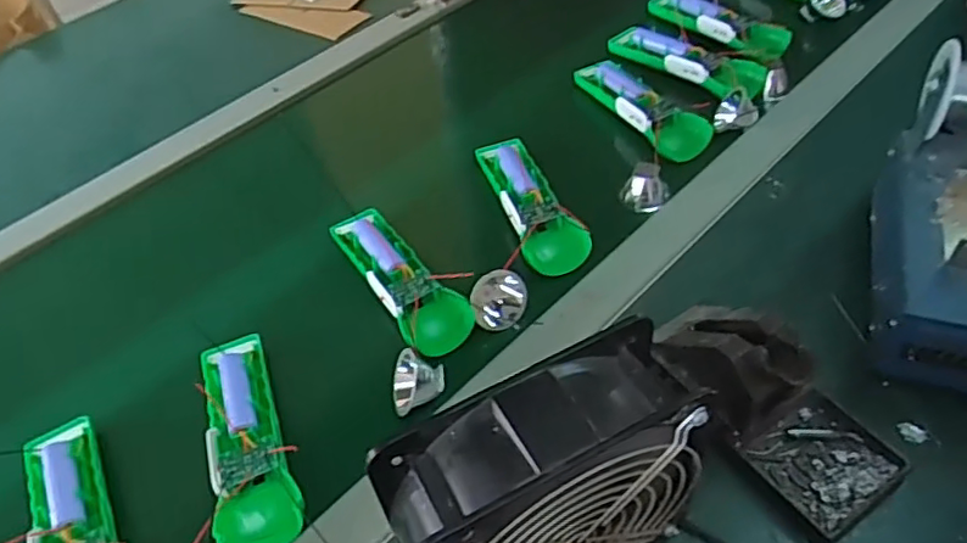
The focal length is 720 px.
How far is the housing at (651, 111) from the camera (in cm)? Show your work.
Opposite edges: (575, 71), (703, 151)
Real size ≈ 13.1 cm
Size in the image = √((703 − 575)² + (151 − 71)²) = 151 px
Depth = focal length × real size / size in the image = 720 × 13.1 / 151 = 62.5 cm
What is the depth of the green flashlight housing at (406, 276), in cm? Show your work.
Opposite edges: (360, 213), (456, 348)
Real size ≈ 12.7 cm
Size in the image = √((456 − 360)² + (348 − 213)²) = 166 px
Depth = focal length × real size / size in the image = 720 × 12.7 / 166 = 55.1 cm
